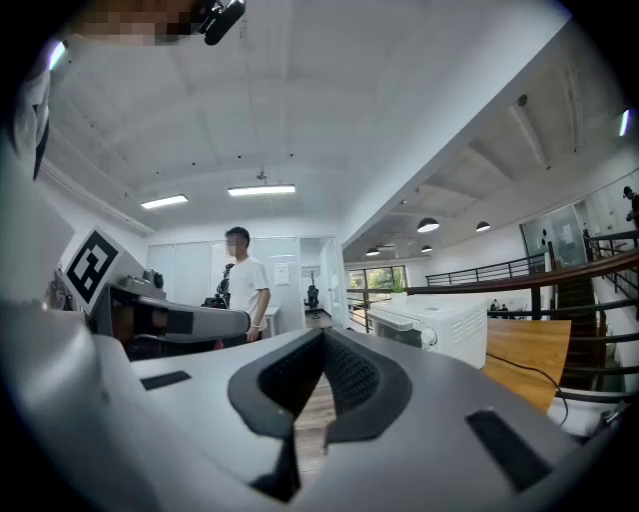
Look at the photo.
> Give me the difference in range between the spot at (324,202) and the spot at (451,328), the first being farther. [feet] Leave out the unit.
11.6
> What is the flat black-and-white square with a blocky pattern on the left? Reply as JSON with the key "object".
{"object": "fiducial marker"}
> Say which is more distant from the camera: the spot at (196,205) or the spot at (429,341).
spot at (196,205)
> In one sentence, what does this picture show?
It shows a gripper's fisheye view of a white-walled workspace with a person standing in it, a white appliance on a wooden surface, and railings and stairs to the right.
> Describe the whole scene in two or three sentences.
A wide-angle view from a gripper shows a bright indoor space with white walls, a white ceiling and long ceiling lights. A person in a white T-shirt stands in the room, and a white boxy appliance sits on a wooden surface to the right. Beyond it are dark railings and a staircase.
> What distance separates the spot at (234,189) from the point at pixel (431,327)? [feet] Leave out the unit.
9.8
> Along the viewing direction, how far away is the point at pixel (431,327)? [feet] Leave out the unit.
1.0
